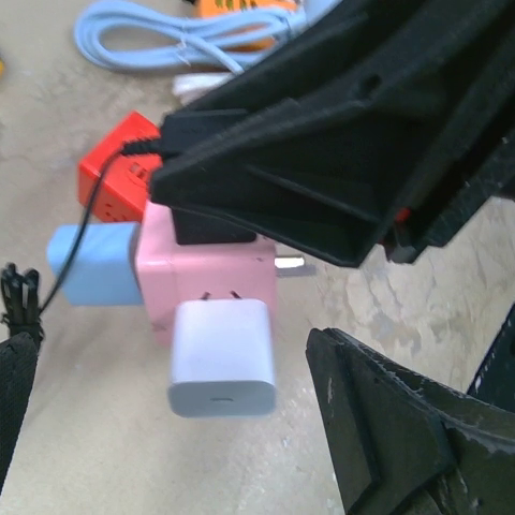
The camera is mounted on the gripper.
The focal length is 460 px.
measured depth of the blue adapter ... 8.6 in
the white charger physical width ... 1.6 in
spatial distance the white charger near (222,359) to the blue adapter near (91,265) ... 3.2 in
